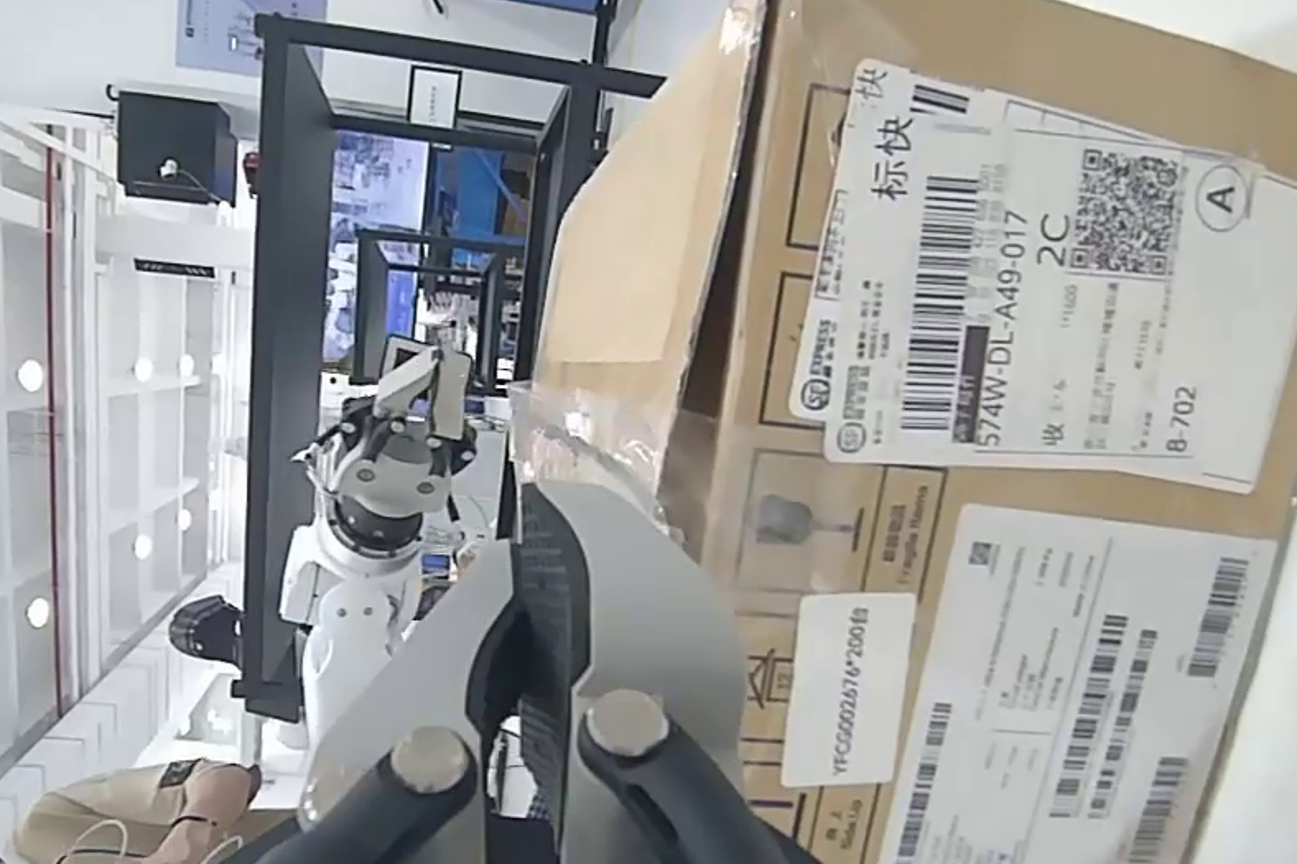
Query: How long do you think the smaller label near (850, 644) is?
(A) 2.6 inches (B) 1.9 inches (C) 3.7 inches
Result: B
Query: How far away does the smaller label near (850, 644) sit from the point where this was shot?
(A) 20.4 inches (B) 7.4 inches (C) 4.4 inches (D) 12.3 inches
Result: B
